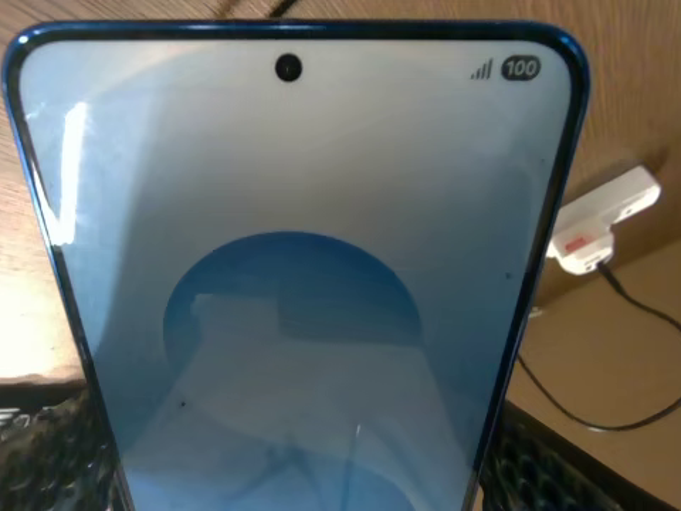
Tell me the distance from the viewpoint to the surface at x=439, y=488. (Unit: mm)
94 mm
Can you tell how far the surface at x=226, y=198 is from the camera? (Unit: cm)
6.6 cm
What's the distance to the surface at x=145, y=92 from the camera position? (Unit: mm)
59 mm
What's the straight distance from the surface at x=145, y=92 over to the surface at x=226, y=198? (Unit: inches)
0.7 in
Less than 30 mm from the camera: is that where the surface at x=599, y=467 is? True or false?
false
